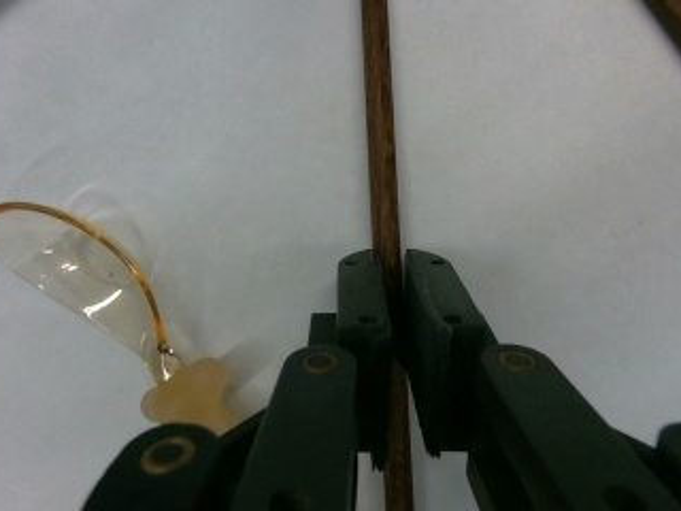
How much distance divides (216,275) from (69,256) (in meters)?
0.04

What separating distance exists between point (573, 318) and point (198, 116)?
0.10 m

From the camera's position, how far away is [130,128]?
0.352ft

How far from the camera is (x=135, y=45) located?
105mm

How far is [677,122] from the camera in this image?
0.10 m

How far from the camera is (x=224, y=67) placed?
4.13 inches

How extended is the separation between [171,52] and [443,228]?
0.244 feet

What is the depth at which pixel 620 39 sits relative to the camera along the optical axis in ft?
0.33

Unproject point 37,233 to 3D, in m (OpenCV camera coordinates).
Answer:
(-0.072, -0.005, 0.110)

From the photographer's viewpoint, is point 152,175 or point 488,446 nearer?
point 488,446

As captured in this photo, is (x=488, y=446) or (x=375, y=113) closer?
(x=488, y=446)

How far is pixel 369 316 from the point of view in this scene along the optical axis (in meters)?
0.07

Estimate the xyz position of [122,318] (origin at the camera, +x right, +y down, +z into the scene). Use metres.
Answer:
(-0.052, 0.015, 0.112)

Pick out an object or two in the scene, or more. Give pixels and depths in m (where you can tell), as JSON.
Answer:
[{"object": "thin brown chopstick", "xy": [381, 139], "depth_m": 0.105}, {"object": "clear spoon", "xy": [84, 269]}]

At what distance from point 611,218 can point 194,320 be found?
10.1 cm

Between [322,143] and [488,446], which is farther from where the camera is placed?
[322,143]

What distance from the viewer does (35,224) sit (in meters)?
0.11

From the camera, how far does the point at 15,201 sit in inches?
4.32
